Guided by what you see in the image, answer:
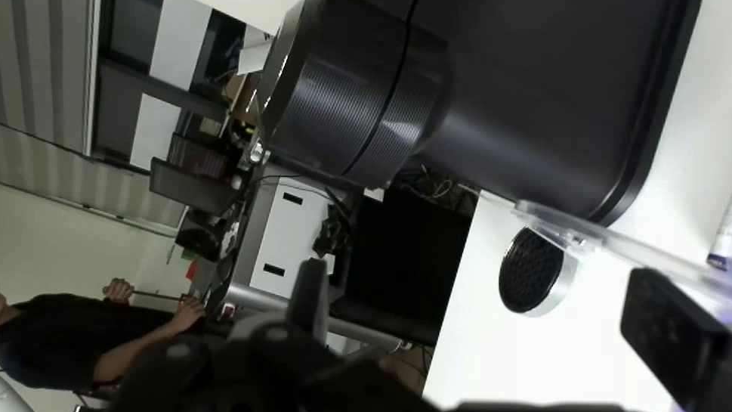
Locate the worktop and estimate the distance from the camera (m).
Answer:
[598, 353], 0.443 m

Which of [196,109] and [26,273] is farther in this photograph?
[26,273]

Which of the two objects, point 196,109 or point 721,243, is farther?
point 196,109

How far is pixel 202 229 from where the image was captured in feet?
9.227

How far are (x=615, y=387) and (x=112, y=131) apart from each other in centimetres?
348.7

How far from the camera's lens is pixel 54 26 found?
2726 millimetres

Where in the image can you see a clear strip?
[643, 256]

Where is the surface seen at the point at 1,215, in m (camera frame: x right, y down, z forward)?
(-2.622, 0.066, 4.031)

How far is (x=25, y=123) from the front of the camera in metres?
3.448

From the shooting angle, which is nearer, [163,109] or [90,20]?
[90,20]

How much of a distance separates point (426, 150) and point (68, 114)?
3.414 m

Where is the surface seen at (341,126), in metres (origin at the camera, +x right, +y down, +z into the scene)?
(-0.017, -0.057, 0.400)

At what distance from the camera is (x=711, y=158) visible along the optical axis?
0.405m

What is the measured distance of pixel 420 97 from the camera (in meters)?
0.404

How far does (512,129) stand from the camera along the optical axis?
0.450 metres

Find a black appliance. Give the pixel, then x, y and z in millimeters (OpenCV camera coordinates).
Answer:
(568,72), at (167, -110, 458)

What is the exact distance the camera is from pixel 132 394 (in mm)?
95

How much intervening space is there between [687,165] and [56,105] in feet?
11.596

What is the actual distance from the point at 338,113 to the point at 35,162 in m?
4.054

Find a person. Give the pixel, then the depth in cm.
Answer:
(63, 333), 168.8 cm

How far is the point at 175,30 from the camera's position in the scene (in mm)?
2691
